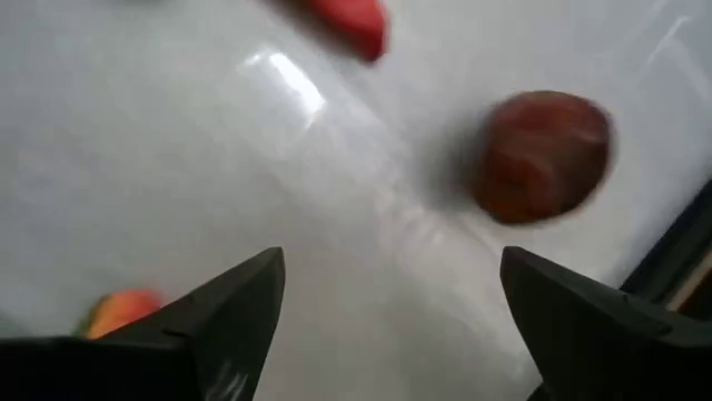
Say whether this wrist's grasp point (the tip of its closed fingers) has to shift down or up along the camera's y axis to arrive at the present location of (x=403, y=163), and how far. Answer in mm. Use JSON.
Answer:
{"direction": "up", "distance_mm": 42}

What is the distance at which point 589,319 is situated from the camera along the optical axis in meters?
0.071

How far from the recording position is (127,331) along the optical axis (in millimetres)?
61

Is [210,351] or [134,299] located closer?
[210,351]

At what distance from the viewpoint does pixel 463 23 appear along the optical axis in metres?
0.215

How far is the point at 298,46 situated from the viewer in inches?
7.74

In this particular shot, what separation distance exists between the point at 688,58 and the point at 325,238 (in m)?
0.281

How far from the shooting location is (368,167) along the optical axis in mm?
209

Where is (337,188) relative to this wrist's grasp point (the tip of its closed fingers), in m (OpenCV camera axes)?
(-0.024, -0.027, 0.097)

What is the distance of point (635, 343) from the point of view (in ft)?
0.198

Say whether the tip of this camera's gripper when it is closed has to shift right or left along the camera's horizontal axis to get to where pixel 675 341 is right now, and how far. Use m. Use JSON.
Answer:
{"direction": "right", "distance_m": 0.038}

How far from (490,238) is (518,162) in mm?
72

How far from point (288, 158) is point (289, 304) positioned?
8.2 cm

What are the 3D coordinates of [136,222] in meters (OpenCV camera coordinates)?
(-0.116, 0.010, 0.185)

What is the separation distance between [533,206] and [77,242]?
0.744 ft

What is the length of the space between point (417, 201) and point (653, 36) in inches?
7.95

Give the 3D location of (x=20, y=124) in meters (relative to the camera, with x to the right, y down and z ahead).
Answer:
(-0.164, -0.038, 0.172)

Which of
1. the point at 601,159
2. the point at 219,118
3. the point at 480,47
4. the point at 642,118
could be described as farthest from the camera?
the point at 642,118

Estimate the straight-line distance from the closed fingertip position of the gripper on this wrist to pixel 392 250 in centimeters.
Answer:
10.6

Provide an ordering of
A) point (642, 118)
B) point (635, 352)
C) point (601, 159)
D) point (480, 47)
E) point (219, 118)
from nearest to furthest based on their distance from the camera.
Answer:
point (635, 352)
point (601, 159)
point (219, 118)
point (480, 47)
point (642, 118)

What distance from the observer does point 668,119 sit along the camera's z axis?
251 millimetres

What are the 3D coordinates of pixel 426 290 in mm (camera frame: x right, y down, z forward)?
(40, 53, 221)

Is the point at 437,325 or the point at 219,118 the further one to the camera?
the point at 437,325

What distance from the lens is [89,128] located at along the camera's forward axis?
178 millimetres

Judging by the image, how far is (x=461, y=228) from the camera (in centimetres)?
22.3

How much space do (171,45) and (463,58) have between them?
16.2 cm

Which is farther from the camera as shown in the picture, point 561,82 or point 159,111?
point 561,82
